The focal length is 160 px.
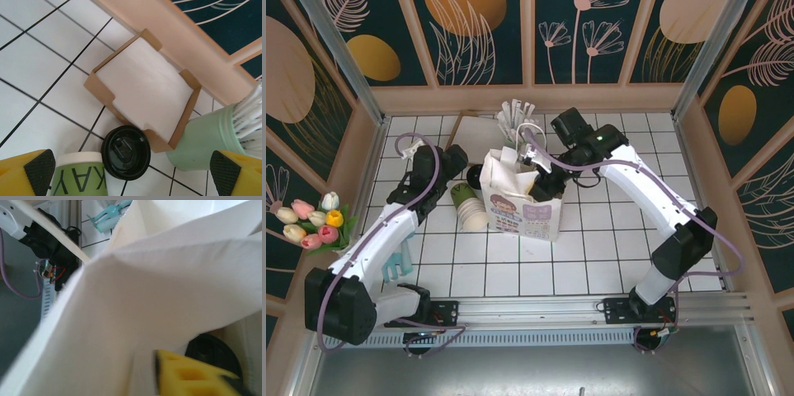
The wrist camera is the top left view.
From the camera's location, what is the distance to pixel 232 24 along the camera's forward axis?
38.5 cm

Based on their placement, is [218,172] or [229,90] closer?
[218,172]

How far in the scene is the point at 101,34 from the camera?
1.282 feet

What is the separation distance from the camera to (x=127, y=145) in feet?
0.956

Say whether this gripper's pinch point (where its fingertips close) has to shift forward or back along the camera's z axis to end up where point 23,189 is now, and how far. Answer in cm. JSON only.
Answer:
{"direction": "back", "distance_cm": 2.3}

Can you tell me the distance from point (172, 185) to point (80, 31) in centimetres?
38.4

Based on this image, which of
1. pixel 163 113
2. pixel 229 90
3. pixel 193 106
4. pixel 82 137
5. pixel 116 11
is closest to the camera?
pixel 82 137

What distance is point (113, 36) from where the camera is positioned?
1.337 feet

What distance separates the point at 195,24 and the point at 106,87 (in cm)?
30.3

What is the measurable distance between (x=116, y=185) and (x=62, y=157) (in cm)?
11.6

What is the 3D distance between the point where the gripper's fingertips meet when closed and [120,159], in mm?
198

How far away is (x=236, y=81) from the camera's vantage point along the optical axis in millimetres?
495

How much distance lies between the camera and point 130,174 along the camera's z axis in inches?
10.65

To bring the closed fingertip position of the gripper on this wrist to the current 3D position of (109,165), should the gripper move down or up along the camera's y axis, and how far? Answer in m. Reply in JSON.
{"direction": "down", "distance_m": 0.071}

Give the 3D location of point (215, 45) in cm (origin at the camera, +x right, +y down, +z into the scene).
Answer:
(23.2, -14.5, 43.5)

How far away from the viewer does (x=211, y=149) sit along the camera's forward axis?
26.5cm

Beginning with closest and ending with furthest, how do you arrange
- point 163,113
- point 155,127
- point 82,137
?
point 82,137 → point 155,127 → point 163,113

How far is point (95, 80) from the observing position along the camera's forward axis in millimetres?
280

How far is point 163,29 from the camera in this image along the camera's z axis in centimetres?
45.0

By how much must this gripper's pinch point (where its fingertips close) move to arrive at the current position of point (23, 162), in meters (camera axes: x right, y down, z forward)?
(-0.051, -0.004, -0.019)

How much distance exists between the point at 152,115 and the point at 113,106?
0.082m

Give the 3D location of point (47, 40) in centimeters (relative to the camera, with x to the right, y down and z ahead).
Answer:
(-16.3, -11.5, 31.5)

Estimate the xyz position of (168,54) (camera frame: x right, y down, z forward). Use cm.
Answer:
(12.0, -13.8, 50.2)

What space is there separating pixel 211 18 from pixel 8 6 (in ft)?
1.428

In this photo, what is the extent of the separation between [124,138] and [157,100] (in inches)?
4.39

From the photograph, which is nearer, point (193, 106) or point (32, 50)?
point (32, 50)

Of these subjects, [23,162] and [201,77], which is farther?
[201,77]
